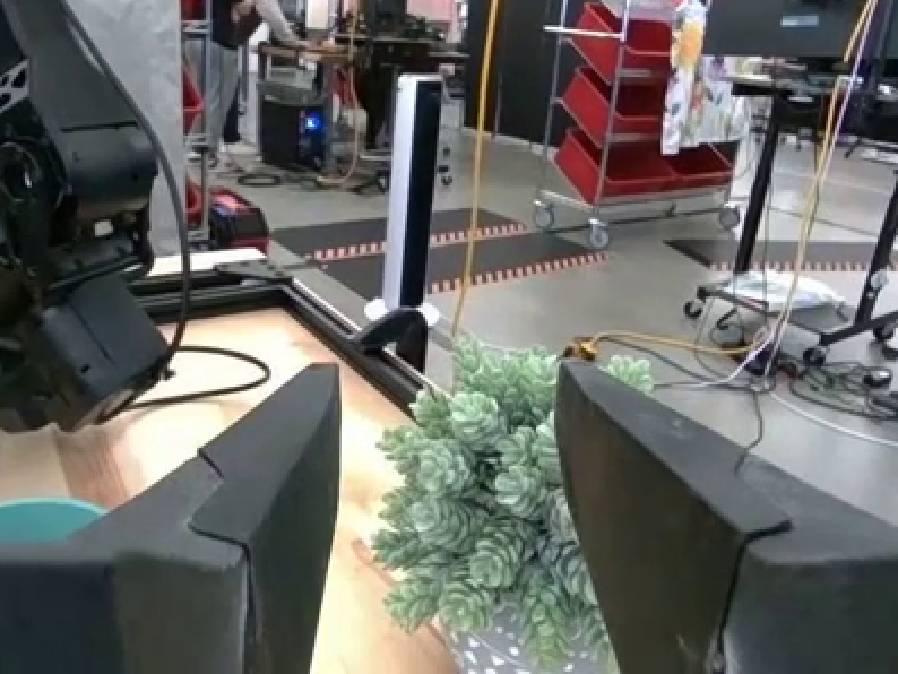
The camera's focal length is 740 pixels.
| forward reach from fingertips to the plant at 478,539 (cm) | 11.8 |
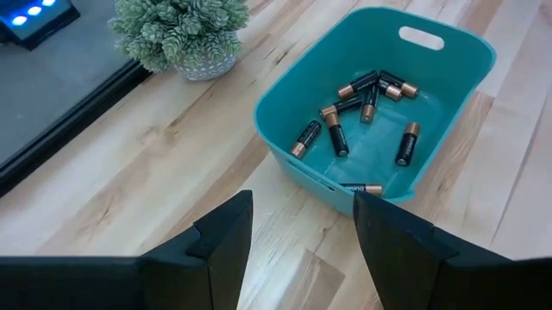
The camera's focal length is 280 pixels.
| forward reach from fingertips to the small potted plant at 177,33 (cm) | 21.3 |
